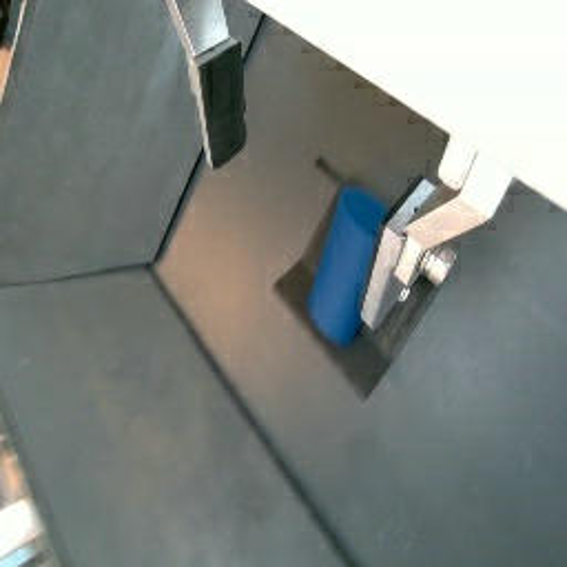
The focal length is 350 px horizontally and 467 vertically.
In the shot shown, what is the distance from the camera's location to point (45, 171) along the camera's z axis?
1.361 feet

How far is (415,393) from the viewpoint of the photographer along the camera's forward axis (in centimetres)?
31.8

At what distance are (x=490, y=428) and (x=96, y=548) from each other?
374 mm

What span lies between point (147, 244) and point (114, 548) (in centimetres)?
26.5

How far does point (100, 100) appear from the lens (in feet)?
1.298

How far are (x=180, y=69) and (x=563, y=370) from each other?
42.7cm

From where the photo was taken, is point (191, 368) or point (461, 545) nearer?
point (461, 545)

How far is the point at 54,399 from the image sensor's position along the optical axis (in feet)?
1.289

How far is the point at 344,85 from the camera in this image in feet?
1.142

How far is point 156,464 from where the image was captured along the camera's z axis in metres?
0.369

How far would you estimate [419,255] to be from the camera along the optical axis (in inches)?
4.05

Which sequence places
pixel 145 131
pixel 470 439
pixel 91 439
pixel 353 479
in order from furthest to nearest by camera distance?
pixel 145 131, pixel 91 439, pixel 353 479, pixel 470 439

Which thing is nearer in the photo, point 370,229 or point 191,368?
point 370,229

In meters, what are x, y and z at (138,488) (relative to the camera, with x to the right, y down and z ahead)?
(-0.145, 0.161, 0.358)

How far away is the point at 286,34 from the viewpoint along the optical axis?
0.377m

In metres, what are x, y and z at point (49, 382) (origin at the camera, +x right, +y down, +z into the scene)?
(-0.266, 0.087, 0.401)

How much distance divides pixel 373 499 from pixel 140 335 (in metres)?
0.303

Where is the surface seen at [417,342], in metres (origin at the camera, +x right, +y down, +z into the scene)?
(0.129, 0.041, 0.317)

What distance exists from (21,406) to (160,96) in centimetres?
31.0

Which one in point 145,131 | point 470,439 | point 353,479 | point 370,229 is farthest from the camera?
point 145,131

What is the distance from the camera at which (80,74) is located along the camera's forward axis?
384mm

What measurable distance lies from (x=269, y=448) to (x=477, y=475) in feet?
0.676

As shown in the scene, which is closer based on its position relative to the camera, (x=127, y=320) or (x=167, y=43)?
(x=167, y=43)
